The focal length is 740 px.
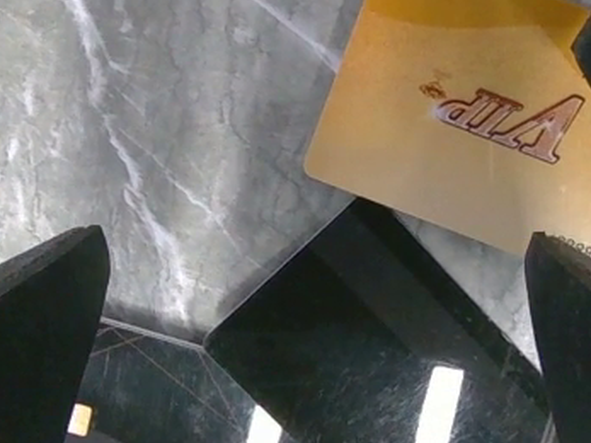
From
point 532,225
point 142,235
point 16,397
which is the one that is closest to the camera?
point 16,397

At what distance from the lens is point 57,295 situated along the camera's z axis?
128 mm

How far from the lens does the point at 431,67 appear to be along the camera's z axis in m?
0.152

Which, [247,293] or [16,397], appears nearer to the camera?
[16,397]

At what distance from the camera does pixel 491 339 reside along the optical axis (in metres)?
0.176

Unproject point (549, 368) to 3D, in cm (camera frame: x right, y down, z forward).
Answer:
(4.6, 2.7, 13.3)

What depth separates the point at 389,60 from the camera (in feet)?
0.502

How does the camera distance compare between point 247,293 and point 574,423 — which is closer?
point 574,423

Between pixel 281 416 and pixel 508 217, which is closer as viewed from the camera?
pixel 508 217

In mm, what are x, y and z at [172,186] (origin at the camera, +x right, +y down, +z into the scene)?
(-29, -8, 176)

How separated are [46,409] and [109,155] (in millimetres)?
67

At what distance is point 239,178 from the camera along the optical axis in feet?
0.568

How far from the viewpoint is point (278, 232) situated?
0.577ft

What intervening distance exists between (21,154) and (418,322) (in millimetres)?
102

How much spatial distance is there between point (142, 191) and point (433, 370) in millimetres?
81

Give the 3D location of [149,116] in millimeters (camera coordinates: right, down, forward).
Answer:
(-34, -24, 171)

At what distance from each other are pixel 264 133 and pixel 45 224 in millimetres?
59

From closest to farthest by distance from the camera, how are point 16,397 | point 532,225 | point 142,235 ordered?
point 16,397 → point 532,225 → point 142,235

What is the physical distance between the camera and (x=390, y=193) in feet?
0.535

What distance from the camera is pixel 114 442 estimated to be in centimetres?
19.2

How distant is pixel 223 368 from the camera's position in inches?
7.03

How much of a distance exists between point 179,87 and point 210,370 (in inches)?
2.68

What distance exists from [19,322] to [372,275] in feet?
0.273
